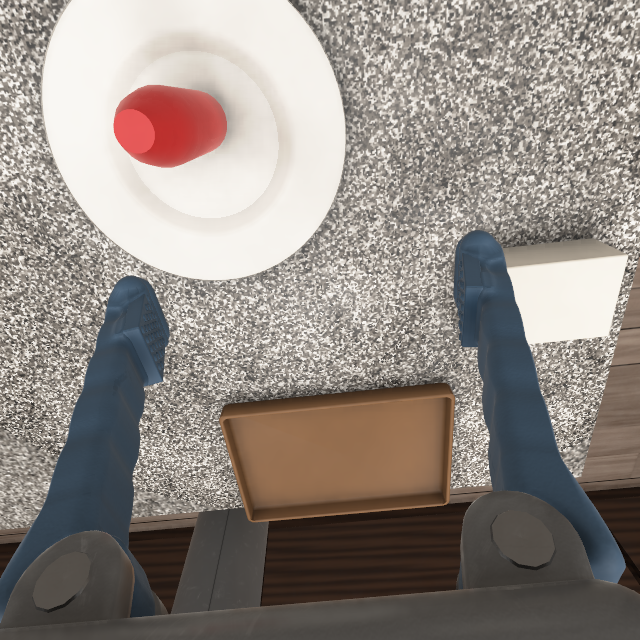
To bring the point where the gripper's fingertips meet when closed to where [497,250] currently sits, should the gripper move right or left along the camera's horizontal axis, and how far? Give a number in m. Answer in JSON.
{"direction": "right", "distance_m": 0.072}

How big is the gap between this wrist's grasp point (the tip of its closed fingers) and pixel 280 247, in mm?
200

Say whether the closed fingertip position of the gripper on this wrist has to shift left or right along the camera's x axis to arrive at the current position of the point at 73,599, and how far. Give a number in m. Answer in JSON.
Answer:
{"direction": "left", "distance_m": 0.033}

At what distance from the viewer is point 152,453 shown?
19.80 inches

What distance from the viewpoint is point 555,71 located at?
12.69 inches

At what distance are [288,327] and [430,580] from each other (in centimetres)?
135.7

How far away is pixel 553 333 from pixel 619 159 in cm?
15.9

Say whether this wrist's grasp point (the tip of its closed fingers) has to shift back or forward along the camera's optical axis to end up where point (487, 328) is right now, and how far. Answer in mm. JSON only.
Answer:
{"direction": "back", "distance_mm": 57}

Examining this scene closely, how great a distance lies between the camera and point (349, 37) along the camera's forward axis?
31.0 cm

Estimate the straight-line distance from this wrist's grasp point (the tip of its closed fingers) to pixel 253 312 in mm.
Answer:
247

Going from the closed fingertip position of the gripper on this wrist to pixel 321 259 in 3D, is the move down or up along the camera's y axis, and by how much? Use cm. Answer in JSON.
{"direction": "up", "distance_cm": 4.3}

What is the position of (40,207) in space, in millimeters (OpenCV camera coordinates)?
(-249, -100, 364)

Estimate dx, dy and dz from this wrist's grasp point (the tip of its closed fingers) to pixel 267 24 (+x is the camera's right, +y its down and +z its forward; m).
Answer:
(-0.031, -0.196, 0.115)

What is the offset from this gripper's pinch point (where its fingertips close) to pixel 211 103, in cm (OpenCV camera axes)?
(-7.0, -13.7, 11.0)

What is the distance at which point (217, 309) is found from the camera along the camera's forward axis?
0.413 m

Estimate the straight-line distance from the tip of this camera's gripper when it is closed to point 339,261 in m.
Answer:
0.221

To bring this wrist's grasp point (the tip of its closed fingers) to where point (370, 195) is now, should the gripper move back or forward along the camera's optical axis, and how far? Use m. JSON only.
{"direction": "forward", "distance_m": 0.188}

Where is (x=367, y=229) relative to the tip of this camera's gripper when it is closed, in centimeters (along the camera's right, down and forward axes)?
(5.0, -6.9, 20.2)

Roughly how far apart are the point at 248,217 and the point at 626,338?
1.418 metres

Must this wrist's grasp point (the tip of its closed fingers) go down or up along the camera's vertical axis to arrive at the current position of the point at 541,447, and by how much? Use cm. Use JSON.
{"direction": "down", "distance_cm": 4.0}
